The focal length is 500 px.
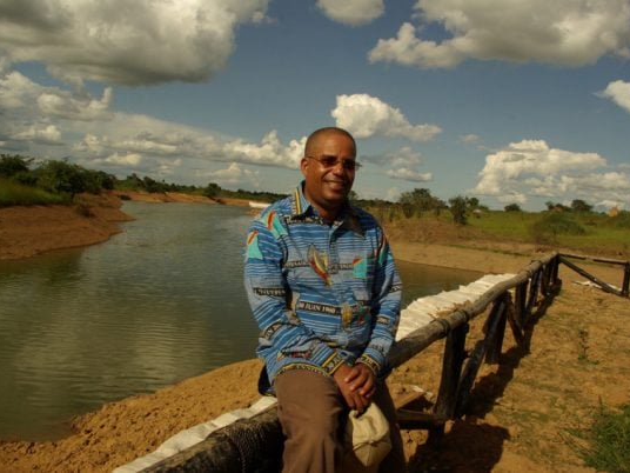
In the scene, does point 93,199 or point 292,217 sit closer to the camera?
point 292,217

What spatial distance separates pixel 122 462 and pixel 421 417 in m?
3.01

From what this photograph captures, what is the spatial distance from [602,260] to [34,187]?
30567 mm

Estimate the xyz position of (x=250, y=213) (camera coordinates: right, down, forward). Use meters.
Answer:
(-8.48, -3.03, 66.17)

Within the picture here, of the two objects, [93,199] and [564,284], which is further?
[93,199]

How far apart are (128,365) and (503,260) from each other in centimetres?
1918

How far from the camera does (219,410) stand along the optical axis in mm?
5681

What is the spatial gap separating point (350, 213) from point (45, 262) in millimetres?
17059

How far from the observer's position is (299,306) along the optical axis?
2146 millimetres

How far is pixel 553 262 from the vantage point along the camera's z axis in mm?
11528

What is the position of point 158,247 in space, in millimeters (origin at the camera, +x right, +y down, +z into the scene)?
(-7178, 512, 22824)

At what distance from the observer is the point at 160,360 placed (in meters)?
8.23

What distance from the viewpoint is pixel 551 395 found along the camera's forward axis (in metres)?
5.22

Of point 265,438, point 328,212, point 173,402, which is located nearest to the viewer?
point 265,438

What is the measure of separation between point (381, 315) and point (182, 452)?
1063 millimetres

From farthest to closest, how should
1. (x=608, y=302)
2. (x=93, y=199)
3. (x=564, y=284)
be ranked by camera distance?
1. (x=93, y=199)
2. (x=564, y=284)
3. (x=608, y=302)

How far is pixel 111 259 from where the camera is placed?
18461mm

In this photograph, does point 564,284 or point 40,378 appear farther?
point 564,284

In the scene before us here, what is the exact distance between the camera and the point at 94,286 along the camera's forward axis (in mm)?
13538

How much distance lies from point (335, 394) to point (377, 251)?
782 millimetres

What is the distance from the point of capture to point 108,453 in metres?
4.98

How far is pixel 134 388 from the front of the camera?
23.3ft

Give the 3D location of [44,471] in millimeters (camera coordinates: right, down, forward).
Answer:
(-2572, 2226, 4726)
